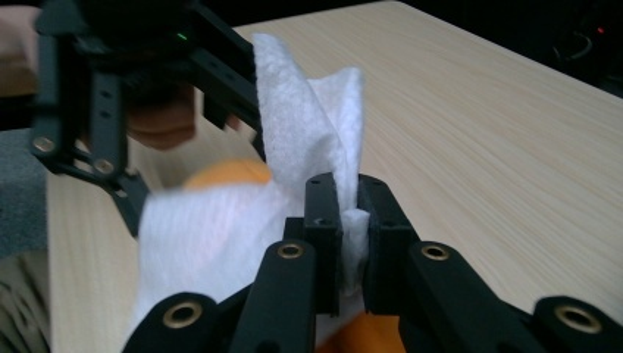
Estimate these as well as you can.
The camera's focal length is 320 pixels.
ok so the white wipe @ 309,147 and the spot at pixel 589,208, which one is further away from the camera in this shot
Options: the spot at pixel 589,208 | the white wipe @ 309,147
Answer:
the spot at pixel 589,208
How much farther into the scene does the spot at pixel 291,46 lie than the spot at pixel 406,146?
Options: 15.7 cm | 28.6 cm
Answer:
15.7 cm
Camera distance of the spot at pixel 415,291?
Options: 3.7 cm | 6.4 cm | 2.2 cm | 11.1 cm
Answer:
6.4 cm
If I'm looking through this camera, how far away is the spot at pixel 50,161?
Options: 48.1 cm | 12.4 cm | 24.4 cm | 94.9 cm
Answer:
12.4 cm
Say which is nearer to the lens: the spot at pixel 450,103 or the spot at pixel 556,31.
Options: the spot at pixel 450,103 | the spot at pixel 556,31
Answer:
the spot at pixel 450,103
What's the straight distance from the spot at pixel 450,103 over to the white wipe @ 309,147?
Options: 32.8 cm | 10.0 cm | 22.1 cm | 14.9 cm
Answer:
32.8 cm
